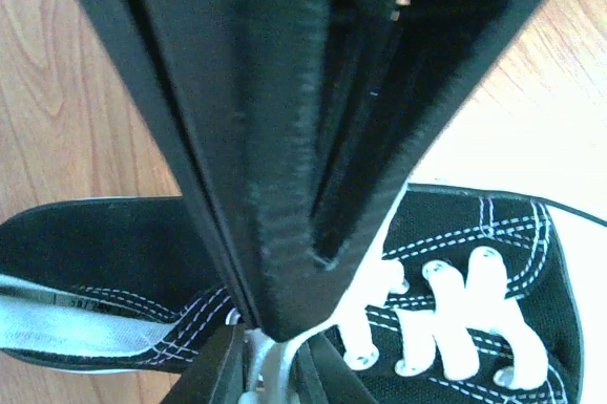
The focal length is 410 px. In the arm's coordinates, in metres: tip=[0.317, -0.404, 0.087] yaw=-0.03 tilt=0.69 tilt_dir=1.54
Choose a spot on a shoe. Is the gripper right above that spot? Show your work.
Shoe: pixel (503, 293)
Going straight down, the gripper lands at: (270, 351)
Offset right in the picture ~ 0.072 m
Offset up in the picture ~ 0.014 m
Picture right, in the arm's axes = (cos(yaw), sin(yaw)) = (cos(-0.03), sin(-0.03)) = (1.000, -0.030)
Picture up, in the arm's axes = (-sin(yaw), cos(yaw)) = (0.030, 1.000)
Move = offset right * picture right + offset up * picture up = 0.072 * (1.000, -0.030) + 0.014 * (0.030, 1.000) = (0.072, 0.012) m
New position = tip + move = (0.317, -0.404) + (0.072, 0.012) = (0.389, -0.392) m
Distance to move = sqrt(0.072**2 + 0.012**2) = 0.073 m
Lined up (within 0.02 m)? 0.073 >= 0.02, so no
